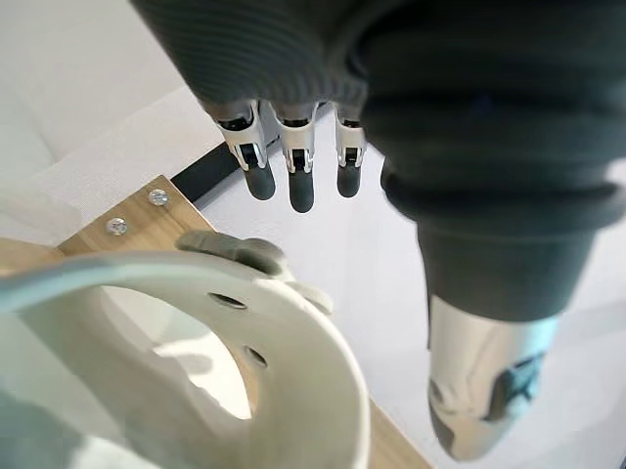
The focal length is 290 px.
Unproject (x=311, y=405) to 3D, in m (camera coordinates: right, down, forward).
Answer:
(-0.003, 0.051, 0.091)

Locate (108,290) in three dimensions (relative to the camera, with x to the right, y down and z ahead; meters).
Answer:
(-0.097, 0.022, 0.133)

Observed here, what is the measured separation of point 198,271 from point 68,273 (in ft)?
0.085

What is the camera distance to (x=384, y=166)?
74 mm

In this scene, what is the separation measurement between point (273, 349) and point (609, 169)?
0.095 meters

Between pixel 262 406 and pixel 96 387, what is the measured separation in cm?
5.5

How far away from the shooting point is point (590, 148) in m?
0.043

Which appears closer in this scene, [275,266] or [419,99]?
[419,99]

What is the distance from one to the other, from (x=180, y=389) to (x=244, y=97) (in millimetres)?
109

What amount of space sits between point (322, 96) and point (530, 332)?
0.233 feet

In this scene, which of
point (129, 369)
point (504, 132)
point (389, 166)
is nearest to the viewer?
point (504, 132)

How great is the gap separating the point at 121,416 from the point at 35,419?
2.6 cm

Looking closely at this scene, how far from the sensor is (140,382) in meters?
0.107

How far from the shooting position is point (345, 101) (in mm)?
74

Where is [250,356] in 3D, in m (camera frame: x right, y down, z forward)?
(-0.027, 0.044, 0.112)

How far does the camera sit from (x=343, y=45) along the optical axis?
0.183 ft

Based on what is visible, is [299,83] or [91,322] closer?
[299,83]

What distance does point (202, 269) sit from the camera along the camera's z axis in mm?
70

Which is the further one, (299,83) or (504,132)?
(299,83)

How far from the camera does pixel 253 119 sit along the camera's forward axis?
12.1 centimetres

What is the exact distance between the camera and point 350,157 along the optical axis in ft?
0.507

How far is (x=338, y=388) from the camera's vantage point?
8.0cm

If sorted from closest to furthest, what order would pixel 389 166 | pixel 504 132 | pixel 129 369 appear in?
pixel 504 132 < pixel 389 166 < pixel 129 369
